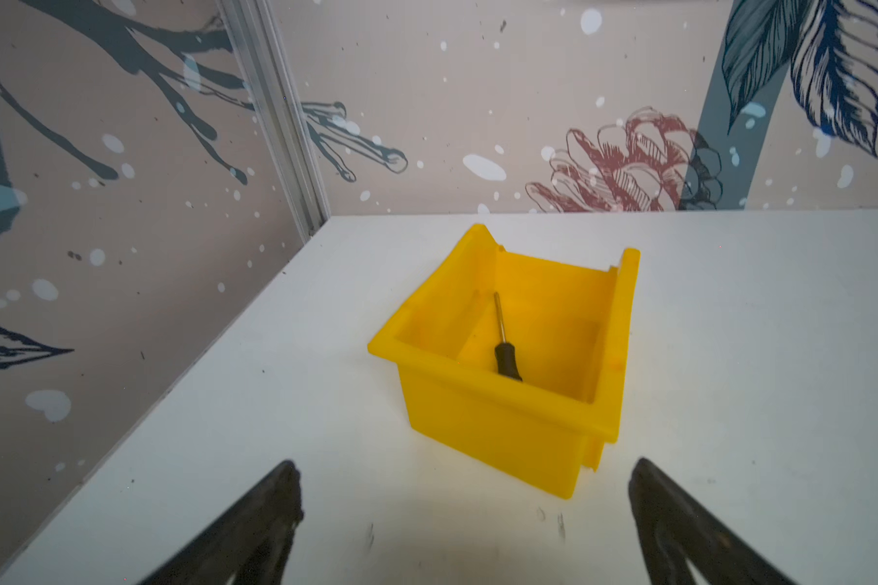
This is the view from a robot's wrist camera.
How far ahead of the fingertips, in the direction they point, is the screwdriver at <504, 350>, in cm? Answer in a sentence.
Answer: Measured along the approach axis, the fingertips are short of the screwdriver at <504, 350> by 13.4 centimeters.
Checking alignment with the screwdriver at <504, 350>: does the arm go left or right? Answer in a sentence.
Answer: Horizontally, the screwdriver at <504, 350> is offset from the gripper to the right.
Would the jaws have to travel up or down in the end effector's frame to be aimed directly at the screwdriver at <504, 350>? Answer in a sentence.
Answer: For pointing at the screwdriver at <504, 350>, the required vertical shift in the gripper's own frame is down.
